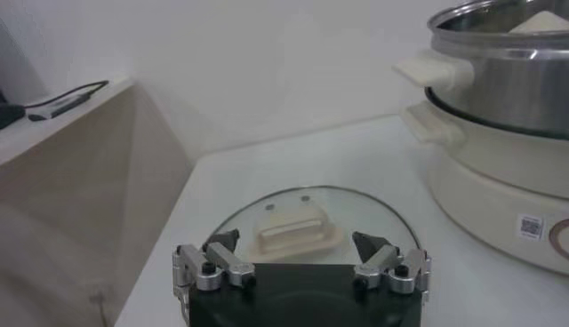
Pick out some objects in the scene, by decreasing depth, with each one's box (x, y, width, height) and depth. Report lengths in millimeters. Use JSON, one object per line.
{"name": "black plastic device", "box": [28, 93, 63, 29], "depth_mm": 408}
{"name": "glass pot lid", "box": [212, 186, 209, 79], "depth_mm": 333}
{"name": "stainless steel steamer pot", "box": [399, 0, 170, 140], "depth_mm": 233}
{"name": "white electric cooker", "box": [395, 0, 174, 274], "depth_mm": 227}

